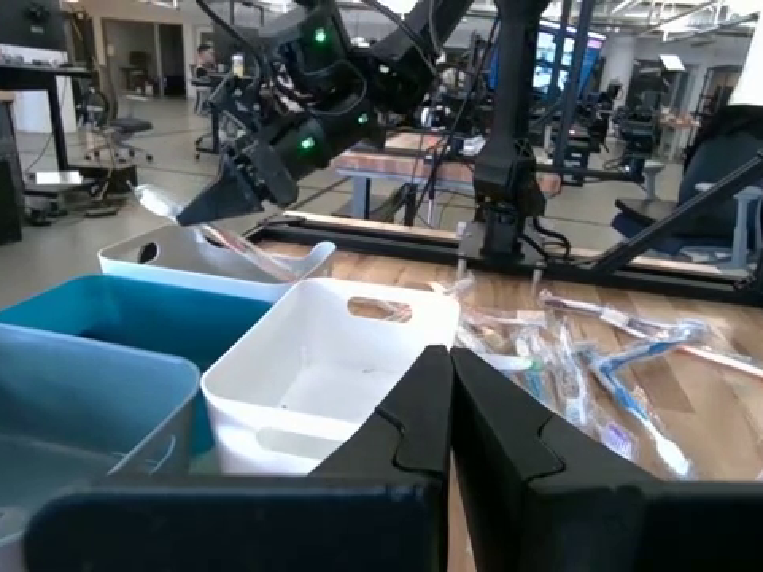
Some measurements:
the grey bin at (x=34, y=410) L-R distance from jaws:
Left: 25.8 centimetres
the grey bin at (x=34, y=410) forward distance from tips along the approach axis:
19.7 centimetres
